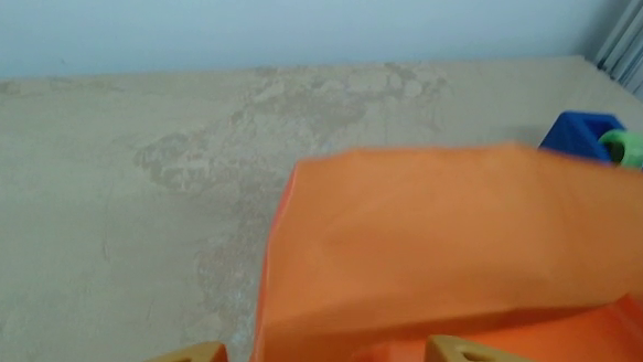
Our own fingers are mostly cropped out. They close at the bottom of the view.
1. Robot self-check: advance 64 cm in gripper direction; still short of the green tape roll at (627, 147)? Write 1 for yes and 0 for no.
0
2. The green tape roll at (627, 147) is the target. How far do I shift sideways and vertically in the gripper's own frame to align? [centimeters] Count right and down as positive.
[+26.4, +4.9]
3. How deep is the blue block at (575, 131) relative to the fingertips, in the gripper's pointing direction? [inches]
12.5
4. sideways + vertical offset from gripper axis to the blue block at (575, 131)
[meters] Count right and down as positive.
[+0.234, +0.045]
